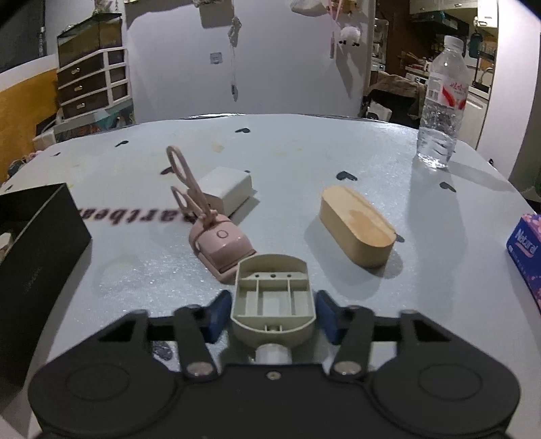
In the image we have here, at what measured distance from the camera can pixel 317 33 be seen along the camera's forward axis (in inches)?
31.33

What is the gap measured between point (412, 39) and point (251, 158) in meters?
3.39

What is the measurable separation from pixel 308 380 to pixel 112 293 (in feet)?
0.59

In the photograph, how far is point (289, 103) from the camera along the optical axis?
1.02 m

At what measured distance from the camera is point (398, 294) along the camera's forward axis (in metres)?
0.17

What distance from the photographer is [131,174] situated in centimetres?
31.5

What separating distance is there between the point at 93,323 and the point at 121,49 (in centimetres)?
128.2

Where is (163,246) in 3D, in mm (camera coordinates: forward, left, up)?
(207, 99, -11)

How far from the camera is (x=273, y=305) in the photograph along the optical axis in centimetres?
12.8

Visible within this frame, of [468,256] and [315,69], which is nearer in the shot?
[468,256]

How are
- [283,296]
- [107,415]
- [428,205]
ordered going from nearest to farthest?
[107,415]
[283,296]
[428,205]

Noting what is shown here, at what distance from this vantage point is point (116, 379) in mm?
44

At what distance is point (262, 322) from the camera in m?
0.12

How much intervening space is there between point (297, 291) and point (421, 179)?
0.925ft

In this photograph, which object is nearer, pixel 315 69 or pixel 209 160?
pixel 209 160

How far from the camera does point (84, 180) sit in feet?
1.03

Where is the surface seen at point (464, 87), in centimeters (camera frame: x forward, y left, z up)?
(24.7, -28.1, 21.9)

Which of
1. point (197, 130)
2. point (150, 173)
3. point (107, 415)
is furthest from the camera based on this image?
point (197, 130)

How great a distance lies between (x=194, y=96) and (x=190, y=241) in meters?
1.09

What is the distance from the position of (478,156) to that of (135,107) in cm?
141.8

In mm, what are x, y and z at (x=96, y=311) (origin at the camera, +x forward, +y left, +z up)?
(152, 139, -60)

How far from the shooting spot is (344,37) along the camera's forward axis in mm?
767

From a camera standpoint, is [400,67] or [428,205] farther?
[400,67]
